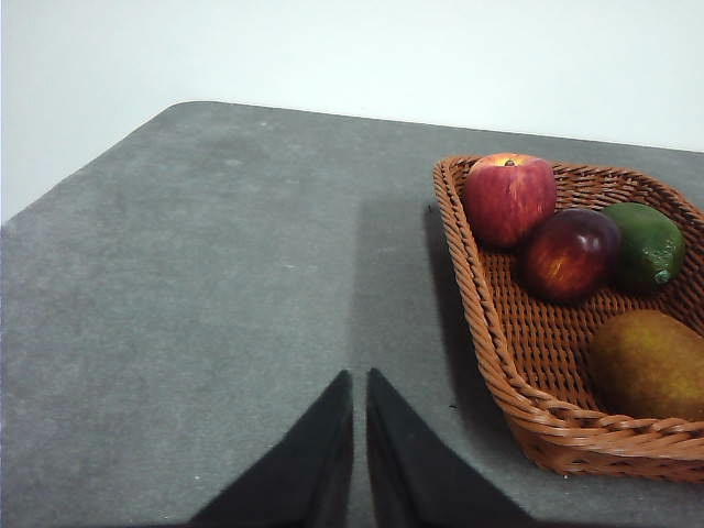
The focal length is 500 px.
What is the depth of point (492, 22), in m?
0.640
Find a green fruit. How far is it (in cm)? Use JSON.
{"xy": [645, 245], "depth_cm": 33.7}
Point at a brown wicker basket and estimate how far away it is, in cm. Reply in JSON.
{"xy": [501, 363], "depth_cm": 21.7}
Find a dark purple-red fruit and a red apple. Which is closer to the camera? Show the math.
Dark purple-red fruit: pixel (570, 254), depth ≈ 31.8 cm
Red apple: pixel (507, 196), depth ≈ 36.3 cm
Depths: 31.8 < 36.3
Closer to the camera: dark purple-red fruit
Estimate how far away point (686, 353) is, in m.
0.242
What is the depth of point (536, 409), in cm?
19.8
